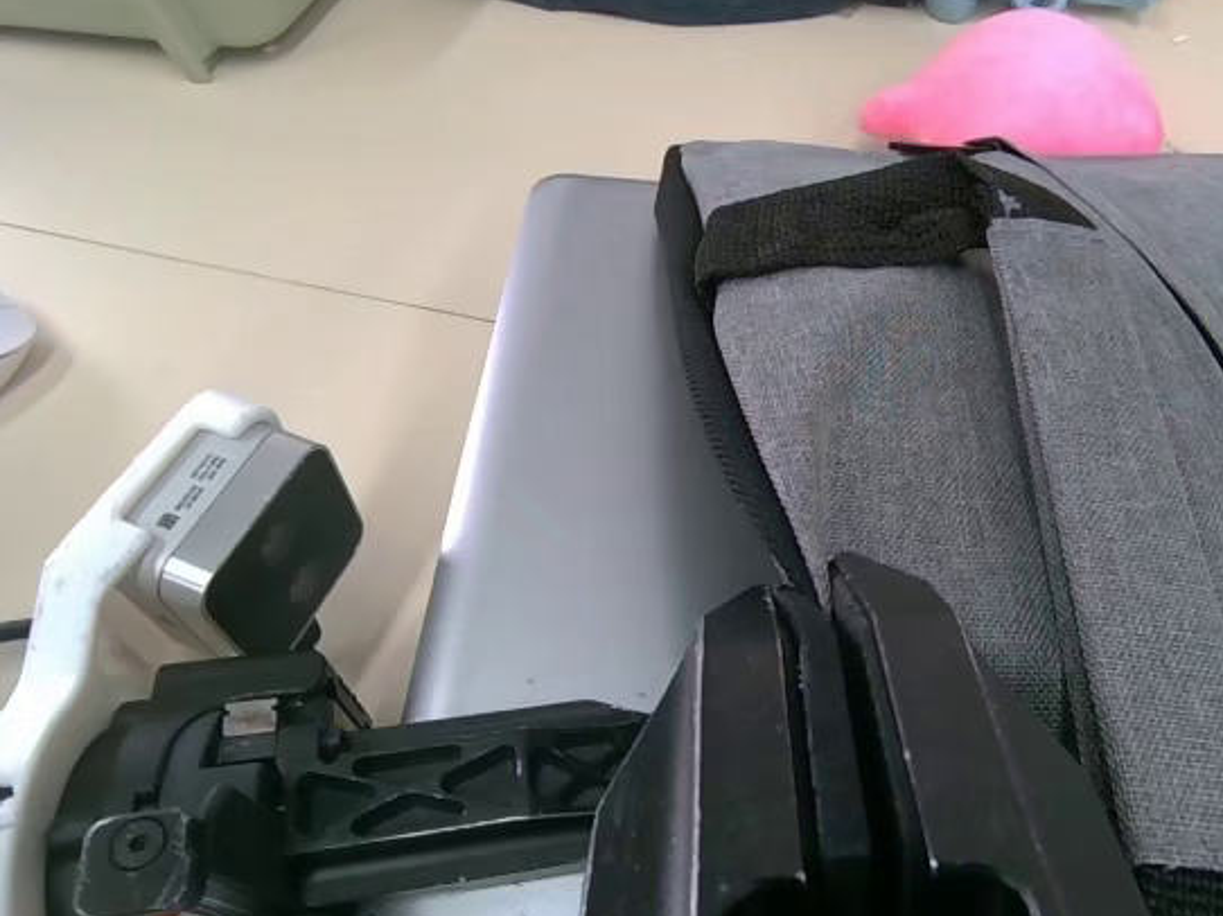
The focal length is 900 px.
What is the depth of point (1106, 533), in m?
0.097
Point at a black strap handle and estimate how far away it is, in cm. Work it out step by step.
Pixel: (847, 215)
Edge pixels: (703, 238), (983, 203)
Span in the image = √((983 - 703)² + (238 - 203)²) = 282 px
Real span ≈ 4.7 cm
Depth = focal length · real span / span in the image = 900 · 4.7 / 282 = 15.0 cm
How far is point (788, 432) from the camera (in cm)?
12.1
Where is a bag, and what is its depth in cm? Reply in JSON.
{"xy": [1131, 506], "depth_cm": 10.0}
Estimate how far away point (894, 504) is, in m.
0.113
